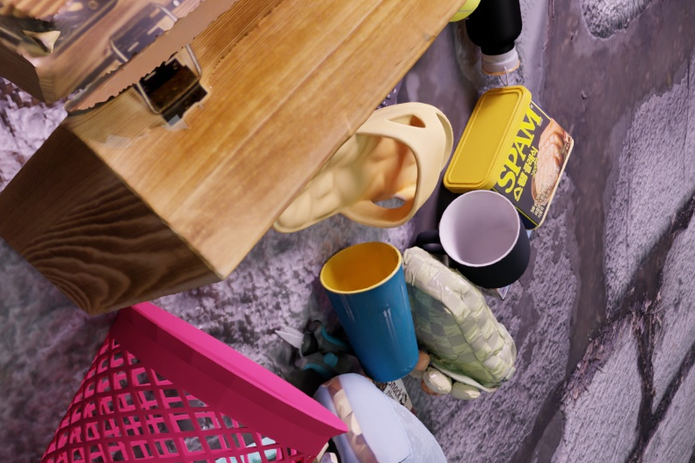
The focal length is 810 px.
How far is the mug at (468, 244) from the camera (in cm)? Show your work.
Opposite edges: (444, 210), (528, 266)
True size across the line of sight ≈ 10.8 cm
Apparent size = √((528 - 444)² + (266 - 210)²) = 101 px
Distance from the camera = focal length × true size / apparent size = 810 × 10.8 / 101 = 86.6 cm
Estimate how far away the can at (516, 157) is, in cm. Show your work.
Opposite edges: (517, 85), (464, 192)
True size across the line of sight ≈ 13.8 cm
Apparent size = √((517 - 464)² + (192 - 85)²) = 119 px
Distance from the camera = focal length × true size / apparent size = 810 × 13.8 / 119 = 93.9 cm
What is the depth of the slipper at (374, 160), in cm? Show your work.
Opposite edges: (407, 102), (294, 232)
True size across the line of sight ≈ 15.7 cm
Apparent size = √((407 - 294)² + (232 - 102)²) = 172 px
Distance from the camera = focal length × true size / apparent size = 810 × 15.7 / 172 = 73.9 cm
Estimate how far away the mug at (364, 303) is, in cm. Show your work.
Opposite edges: (356, 244), (382, 382)
True size across the line of sight ≈ 13.6 cm
Apparent size = √((382 - 356)² + (382 - 244)²) = 140 px
Distance from the camera = focal length × true size / apparent size = 810 × 13.6 / 140 = 78.7 cm
